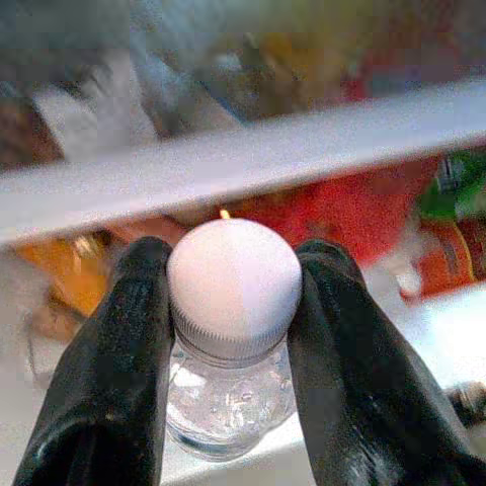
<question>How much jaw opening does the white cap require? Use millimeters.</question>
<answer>26 millimeters</answer>
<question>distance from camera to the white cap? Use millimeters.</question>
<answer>83 millimeters</answer>
